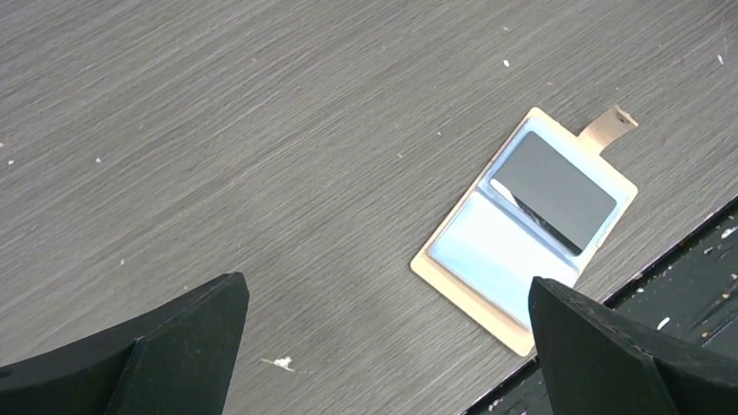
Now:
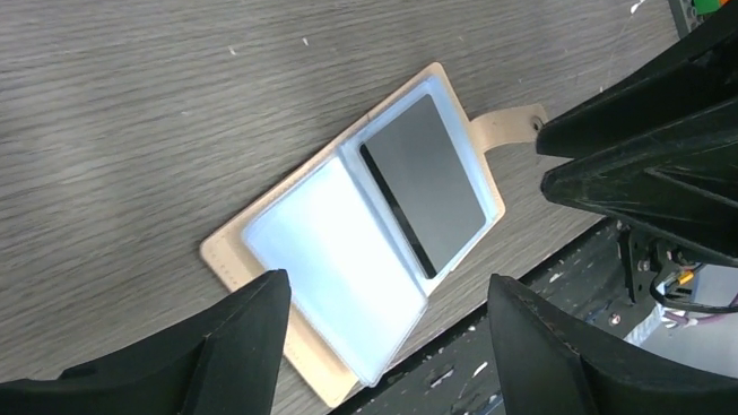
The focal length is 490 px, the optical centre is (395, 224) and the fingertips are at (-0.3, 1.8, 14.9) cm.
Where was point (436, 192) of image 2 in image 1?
[562, 195]
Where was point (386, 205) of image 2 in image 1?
[524, 213]
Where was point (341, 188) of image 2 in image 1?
[487, 210]
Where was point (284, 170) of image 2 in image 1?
[447, 210]
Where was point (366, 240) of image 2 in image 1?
[515, 239]
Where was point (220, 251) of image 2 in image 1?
[421, 265]
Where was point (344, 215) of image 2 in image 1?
[493, 227]
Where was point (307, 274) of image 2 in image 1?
[477, 268]
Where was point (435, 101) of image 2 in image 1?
[539, 133]
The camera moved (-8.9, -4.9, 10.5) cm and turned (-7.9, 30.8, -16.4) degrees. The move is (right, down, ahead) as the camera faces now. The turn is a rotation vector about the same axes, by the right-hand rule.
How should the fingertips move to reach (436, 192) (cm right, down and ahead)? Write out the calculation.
In image 1: (562, 195)
Lens distortion: small
Corrected for the turn = (562, 195) rotated by (7.9, -30.8, 16.4) degrees = (306, 138)
Parallax in x = 306 - 436 = -130 px
Pixels from centre = 306 - 395 = -89 px
Depth = (focal length * move right - pixels from centre * move ahead) / parallax = (490 * (-8.9) - (-89) * 10.5) / (-130) = (-4361 - (-934.5)) / (-130) = -3426.5 / (-130) = 26.4 cm
Right of the camera = (x - centre x) * depth / focal length = (436 - 395) * 26.4 / 490 = 2.2 cm
Down from the camera = (y - centre y) * depth / focal length = (192 - 224) * 26.4 / 490 = -1.7 cm
Offset = (right, down, depth) - fingertips = (2.2, -1.7, 26.4) - (-0.3, 1.8, 14.9) = (2.5, -3.5, 11.5) cm
Would closing now pinch that exact spot? no
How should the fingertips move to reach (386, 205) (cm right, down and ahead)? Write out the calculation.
In image 1: (524, 213)
Lens distortion: small
Corrected for the turn = (524, 213) rotated by (7.9, -30.8, 16.4) degrees = (265, 143)
Parallax in x = 265 - 386 = -121 px
Pixels from centre = 265 - 395 = -130 px
Depth = (focal length * move right - pixels from centre * move ahead) / parallax = (490 * (-8.9) - (-130) * 10.5) / (-121) = (-4361 - (-1365)) / (-121) = -2996 / (-121) = 24.8 cm
Right of the camera = (x - centre x) * depth / focal length = (386 - 395) * 24.8 / 490 = -0.5 cm
Down from the camera = (y - centre y) * depth / focal length = (205 - 224) * 24.8 / 490 = -1.0 cm
Offset = (right, down, depth) - fingertips = (-0.5, -1.0, 24.8) - (-0.3, 1.8, 14.9) = (-0.2, -2.8, 9.9) cm
Would closing now pinch that exact spot? no
